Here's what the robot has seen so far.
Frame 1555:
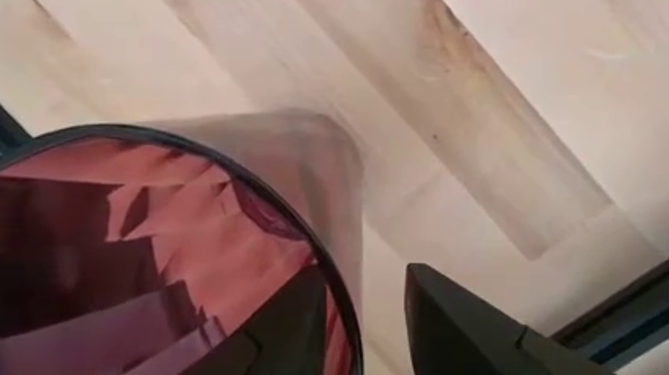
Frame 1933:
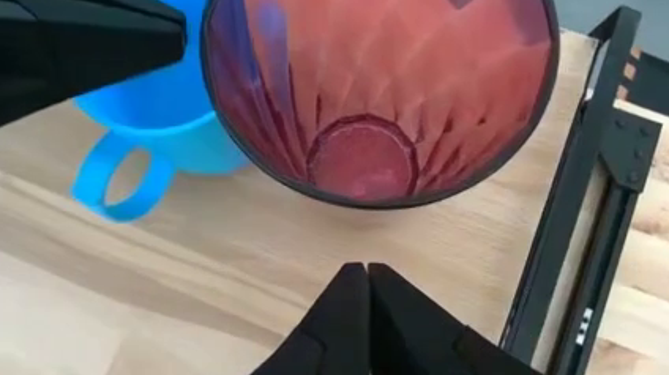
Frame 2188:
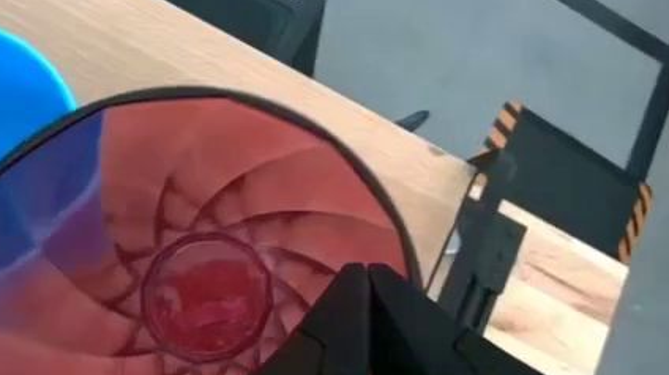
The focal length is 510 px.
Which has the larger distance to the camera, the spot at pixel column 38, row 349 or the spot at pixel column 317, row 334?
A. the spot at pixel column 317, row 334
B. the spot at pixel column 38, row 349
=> B. the spot at pixel column 38, row 349
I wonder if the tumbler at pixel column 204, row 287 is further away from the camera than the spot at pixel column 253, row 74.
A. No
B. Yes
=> A. No
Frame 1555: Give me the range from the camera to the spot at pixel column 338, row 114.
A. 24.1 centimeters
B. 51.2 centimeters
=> A. 24.1 centimeters
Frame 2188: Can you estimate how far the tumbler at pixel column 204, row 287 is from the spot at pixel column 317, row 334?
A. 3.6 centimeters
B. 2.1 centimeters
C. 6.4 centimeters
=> C. 6.4 centimeters
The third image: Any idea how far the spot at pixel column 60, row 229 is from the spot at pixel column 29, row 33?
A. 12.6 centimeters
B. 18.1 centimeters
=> B. 18.1 centimeters
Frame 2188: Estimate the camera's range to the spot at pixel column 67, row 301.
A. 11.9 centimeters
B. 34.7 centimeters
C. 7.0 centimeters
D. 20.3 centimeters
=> A. 11.9 centimeters
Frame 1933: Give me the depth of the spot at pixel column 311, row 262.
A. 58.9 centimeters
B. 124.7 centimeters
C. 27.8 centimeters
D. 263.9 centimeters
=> C. 27.8 centimeters
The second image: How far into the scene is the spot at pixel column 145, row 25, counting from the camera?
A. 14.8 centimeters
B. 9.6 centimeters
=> A. 14.8 centimeters
